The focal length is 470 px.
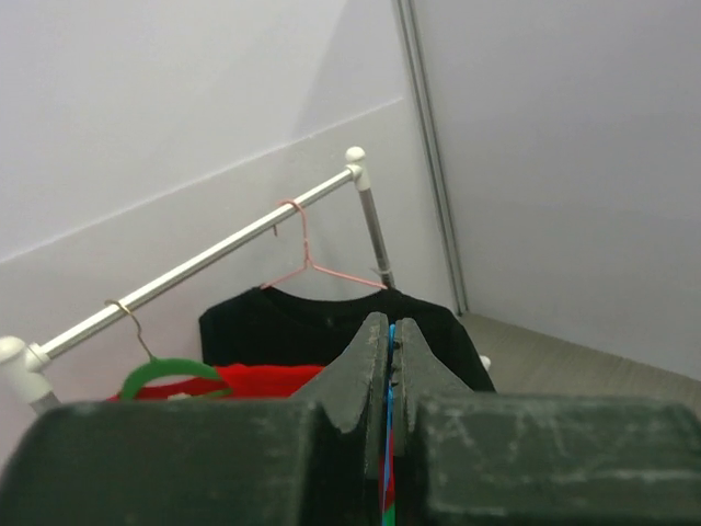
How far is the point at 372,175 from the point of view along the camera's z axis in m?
0.98

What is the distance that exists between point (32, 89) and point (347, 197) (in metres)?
0.52

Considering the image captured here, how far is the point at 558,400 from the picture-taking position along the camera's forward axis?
3.3 centimetres

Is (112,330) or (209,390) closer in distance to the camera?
(209,390)

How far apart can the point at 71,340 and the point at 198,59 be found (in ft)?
1.43

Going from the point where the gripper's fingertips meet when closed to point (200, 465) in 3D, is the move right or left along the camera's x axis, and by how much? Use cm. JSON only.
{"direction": "left", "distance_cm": 2.2}

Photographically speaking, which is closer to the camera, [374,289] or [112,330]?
[112,330]

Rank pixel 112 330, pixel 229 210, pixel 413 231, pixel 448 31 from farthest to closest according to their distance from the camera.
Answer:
pixel 413 231
pixel 448 31
pixel 229 210
pixel 112 330

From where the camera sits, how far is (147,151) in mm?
687

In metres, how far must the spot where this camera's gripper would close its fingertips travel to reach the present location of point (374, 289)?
0.89

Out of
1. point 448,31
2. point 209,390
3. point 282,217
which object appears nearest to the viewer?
point 209,390

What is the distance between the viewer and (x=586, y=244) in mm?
913

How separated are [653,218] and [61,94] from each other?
0.92 metres

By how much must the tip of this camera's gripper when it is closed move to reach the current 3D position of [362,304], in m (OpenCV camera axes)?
(0.007, 0.042, 0.557)

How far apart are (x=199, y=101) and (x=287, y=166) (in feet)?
0.59

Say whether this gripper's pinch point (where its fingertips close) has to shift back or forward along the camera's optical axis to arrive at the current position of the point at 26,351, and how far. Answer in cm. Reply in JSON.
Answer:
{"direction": "forward", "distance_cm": 31.7}

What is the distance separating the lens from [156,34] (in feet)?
2.19

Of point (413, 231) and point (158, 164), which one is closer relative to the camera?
point (158, 164)

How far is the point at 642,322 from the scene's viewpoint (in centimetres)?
89.8

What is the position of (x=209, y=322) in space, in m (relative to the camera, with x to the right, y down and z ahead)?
(-0.218, 0.094, 0.765)

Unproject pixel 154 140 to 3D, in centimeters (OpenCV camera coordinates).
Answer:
(-27.2, -17.1, 69.0)

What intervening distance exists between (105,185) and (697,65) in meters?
0.86

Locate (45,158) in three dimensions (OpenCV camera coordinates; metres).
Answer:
(-0.371, -0.128, 0.613)

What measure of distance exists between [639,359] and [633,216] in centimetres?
31.8

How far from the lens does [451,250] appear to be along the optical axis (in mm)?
1176

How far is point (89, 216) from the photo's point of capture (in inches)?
25.81

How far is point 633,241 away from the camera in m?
0.84
